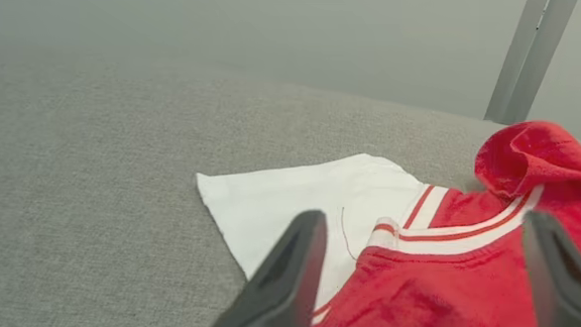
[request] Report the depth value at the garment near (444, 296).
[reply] 218 mm
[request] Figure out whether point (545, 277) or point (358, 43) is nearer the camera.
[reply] point (545, 277)
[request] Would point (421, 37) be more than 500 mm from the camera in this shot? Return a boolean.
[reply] true
